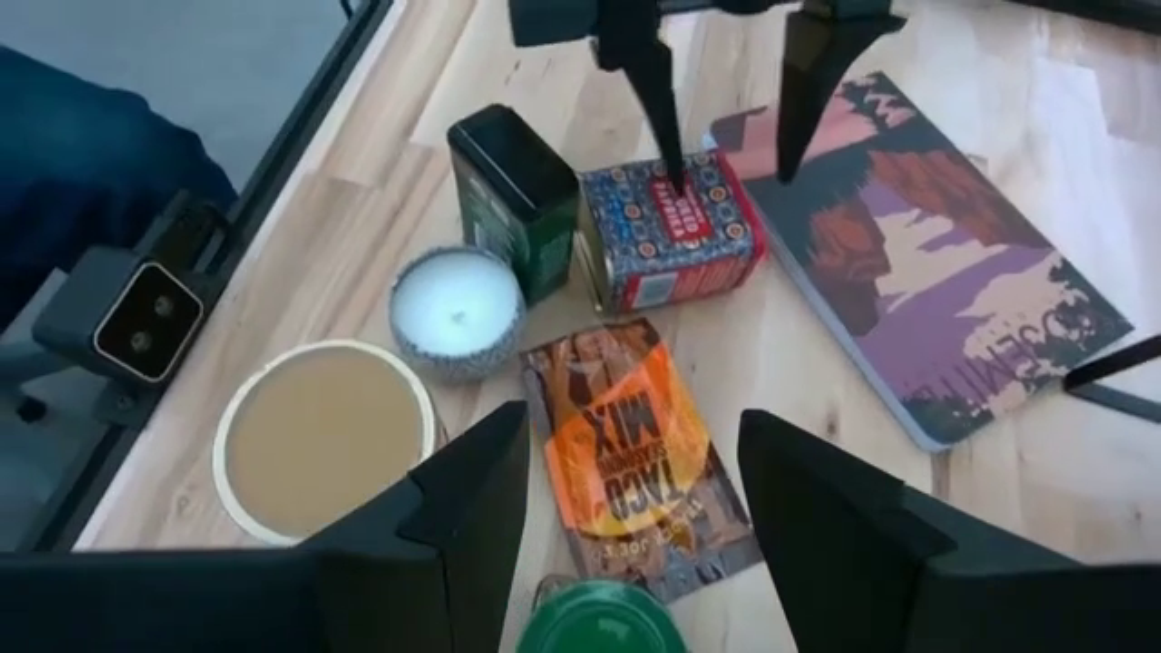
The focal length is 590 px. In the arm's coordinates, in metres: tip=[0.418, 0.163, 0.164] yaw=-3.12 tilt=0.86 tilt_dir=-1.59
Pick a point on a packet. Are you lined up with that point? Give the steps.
Packet: at (655, 519)
Where the gripper would land if it went straight down: (589, 555)
Offset right in the image ≈ 0.029 m
Offset up in the image ≈ 0.015 m
Image right, in the arm's axes = (cos(yaw), sin(yaw)) = (cos(-3.12), sin(-3.12)) = (-1.000, -0.022)
Image up, in the arm's axes = (-sin(yaw), cos(yaw)) = (0.022, -1.000)
Move = offset right × image right + offset up × image up = 0.029 × (-1.000, -0.022) + 0.015 × (0.022, -1.000) = (-0.029, -0.016) m
New position = tip + move = (0.418, 0.163) + (-0.029, -0.016) = (0.389, 0.147) m
Length of the move = √((-0.029)² + (-0.016)²) = 0.033 m
Lined up (within 0.02 m)? 0.033 ≥ 0.02, so no
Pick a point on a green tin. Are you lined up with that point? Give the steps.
Green tin: at (514, 175)
Where the gripper would land if it went straight down: (589, 555)
Offset right in the image ≈ -0.035 m
Offset up in the image ≈ 0.133 m
Image right, in the arm's axes = (cos(yaw), sin(yaw)) = (cos(-3.12), sin(-3.12)) = (-1.000, -0.022)
Image up, in the arm's axes = (-sin(yaw), cos(yaw)) = (0.022, -1.000)
Move = offset right × image right + offset up × image up = -0.035 × (-1.000, -0.022) + 0.133 × (0.022, -1.000) = (0.038, -0.132) m
New position = tip + move = (0.418, 0.163) + (0.038, -0.132) = (0.456, 0.031) m
Length of the move = √(0.038² + (-0.132)²) = 0.137 m
Lined up (within 0.02 m)? 0.137 ≥ 0.02, so no
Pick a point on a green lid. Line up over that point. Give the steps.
Green lid: at (603, 615)
Where the gripper would land if it went straight down: (589, 555)
Offset right in the image ≈ -0.003 m
Offset up in the image ≈ -0.028 m
Image right, in the arm's axes = (cos(yaw), sin(yaw)) = (cos(-3.12), sin(-3.12)) = (-1.000, -0.022)
Image up, in the arm's axes = (-sin(yaw), cos(yaw)) = (0.022, -1.000)
Move = offset right × image right + offset up × image up = -0.003 × (-1.000, -0.022) + (-0.028) × (0.022, -1.000) = (0.002, 0.028) m
New position = tip + move = (0.418, 0.163) + (0.002, 0.028) = (0.420, 0.191) m
Length of the move = √(0.002² + 0.028²) = 0.028 m
Already lined up (within 0.02 m)? 0.028 ≥ 0.02, so no
